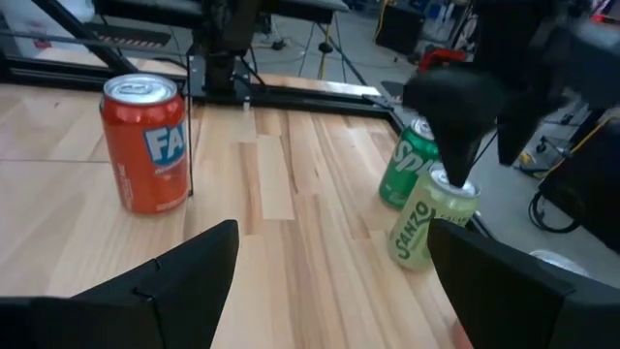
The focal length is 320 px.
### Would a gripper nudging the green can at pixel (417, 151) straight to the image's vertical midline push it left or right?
left

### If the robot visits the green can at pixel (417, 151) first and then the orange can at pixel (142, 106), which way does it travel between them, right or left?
left

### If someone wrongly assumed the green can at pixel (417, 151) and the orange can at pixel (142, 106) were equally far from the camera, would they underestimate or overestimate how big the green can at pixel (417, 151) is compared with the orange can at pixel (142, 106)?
underestimate

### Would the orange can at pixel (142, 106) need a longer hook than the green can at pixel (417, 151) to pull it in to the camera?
no

